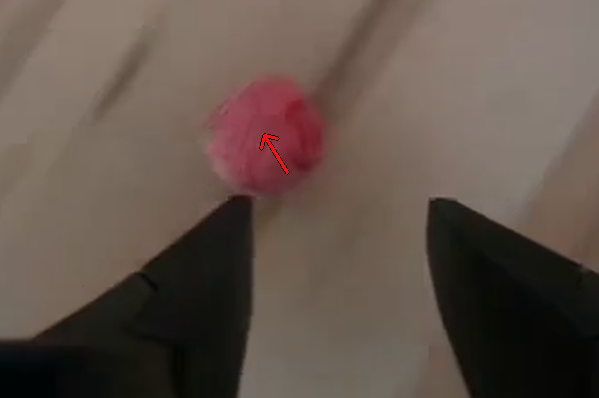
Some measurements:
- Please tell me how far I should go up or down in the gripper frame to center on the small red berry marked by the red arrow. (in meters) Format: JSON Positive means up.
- {"up_m": 0.01}
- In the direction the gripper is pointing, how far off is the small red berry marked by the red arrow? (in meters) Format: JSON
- {"answer_m": 0.02}
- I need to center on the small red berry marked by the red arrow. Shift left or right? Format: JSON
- {"answer": "left"}
